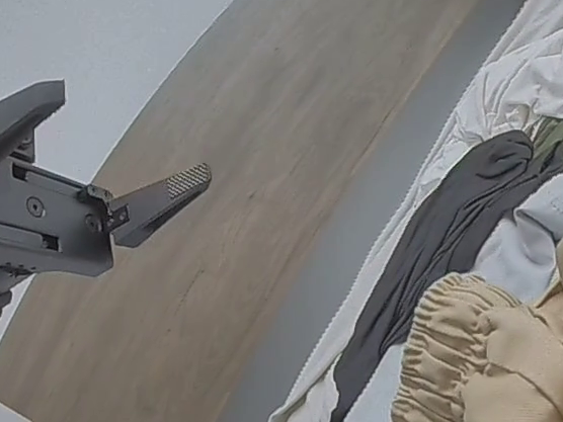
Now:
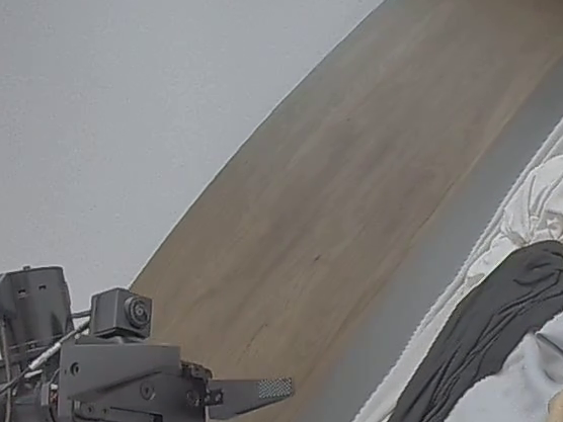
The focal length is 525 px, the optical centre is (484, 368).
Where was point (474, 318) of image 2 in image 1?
[436, 219]
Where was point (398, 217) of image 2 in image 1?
[336, 146]
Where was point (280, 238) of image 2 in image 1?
[211, 177]
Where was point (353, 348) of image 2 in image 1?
[298, 290]
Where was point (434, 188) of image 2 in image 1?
[372, 115]
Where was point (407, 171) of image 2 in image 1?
[342, 99]
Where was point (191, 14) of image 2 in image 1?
out of view
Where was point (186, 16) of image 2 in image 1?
out of view
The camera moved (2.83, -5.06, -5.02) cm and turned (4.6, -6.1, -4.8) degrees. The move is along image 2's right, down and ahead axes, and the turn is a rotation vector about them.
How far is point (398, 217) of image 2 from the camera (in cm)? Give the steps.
In image 1: (336, 146)
Lens distortion: too large to triangulate
Depth ≈ 100.6 cm
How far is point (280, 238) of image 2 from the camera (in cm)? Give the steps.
In image 1: (211, 177)
Lens distortion: too large to triangulate
Depth ≈ 93.4 cm
